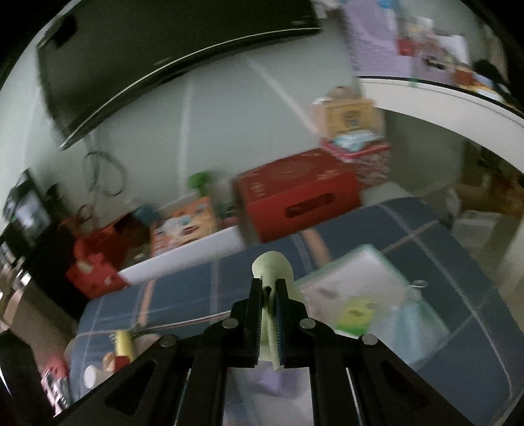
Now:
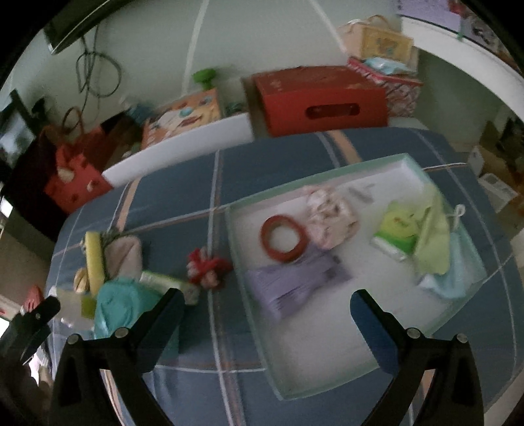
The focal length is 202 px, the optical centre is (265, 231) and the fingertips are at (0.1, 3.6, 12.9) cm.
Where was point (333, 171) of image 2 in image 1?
[302, 279]
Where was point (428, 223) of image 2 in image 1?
[384, 307]
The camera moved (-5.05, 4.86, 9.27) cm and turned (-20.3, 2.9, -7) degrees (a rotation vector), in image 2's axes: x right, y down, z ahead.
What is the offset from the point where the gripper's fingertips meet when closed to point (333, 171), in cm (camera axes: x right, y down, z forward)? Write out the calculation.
Match in image 1: (302, 279)
Lens distortion: too large to triangulate
Depth by eye ≈ 25.5 cm
Right of the camera ≈ 9.3 cm
Down from the camera ≈ -8.1 cm
From the fingertips = (right, down, depth) − fingertips = (9.3, -8.1, 25.5) − (0.1, 3.6, 12.9) = (9.2, -11.7, 12.6) cm
Between the fingers? no
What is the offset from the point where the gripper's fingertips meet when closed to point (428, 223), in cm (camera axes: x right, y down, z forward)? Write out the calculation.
Match in image 1: (384, 307)
Lens distortion: too large to triangulate
Depth by eye ≈ 16.2 cm
Right of the camera ≈ 17.3 cm
Down from the camera ≈ -0.8 cm
From the fingertips = (right, down, depth) − fingertips = (17.3, -0.8, 16.2) − (0.1, 3.6, 12.9) = (17.2, -4.4, 3.3) cm
Between the fingers? no
